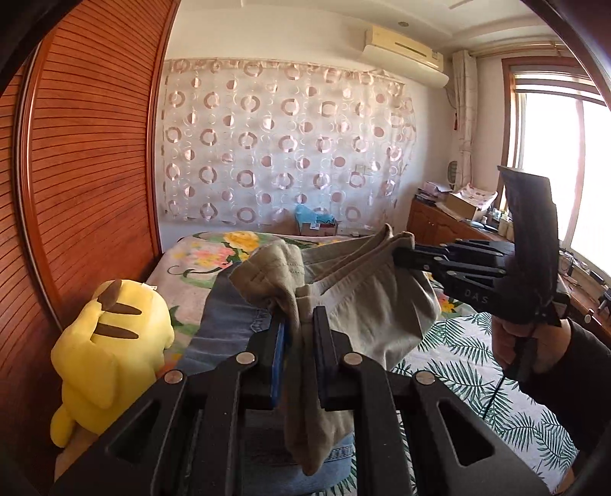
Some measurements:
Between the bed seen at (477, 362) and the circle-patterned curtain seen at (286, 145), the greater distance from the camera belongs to the circle-patterned curtain.
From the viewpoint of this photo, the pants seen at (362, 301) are 0.5 ft away.
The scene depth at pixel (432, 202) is 6.0 ft.
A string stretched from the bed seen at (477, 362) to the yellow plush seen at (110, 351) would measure 2.1 ft.
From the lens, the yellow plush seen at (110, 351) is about 1.0 ft away.
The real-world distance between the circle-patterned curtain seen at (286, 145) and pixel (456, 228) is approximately 4.9 ft.
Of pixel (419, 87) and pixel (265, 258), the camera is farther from pixel (419, 87).
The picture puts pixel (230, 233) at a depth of 4.1 ft.
